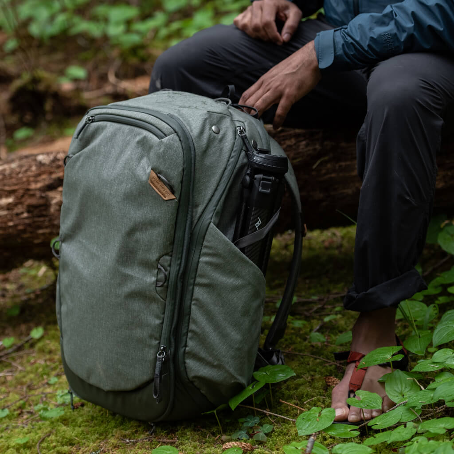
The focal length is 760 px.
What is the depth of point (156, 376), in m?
1.27
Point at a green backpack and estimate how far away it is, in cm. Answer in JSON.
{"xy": [163, 256], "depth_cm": 126.3}
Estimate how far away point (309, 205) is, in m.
1.72
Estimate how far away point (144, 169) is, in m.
1.26
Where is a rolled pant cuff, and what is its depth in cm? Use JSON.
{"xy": [385, 292], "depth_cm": 126.3}
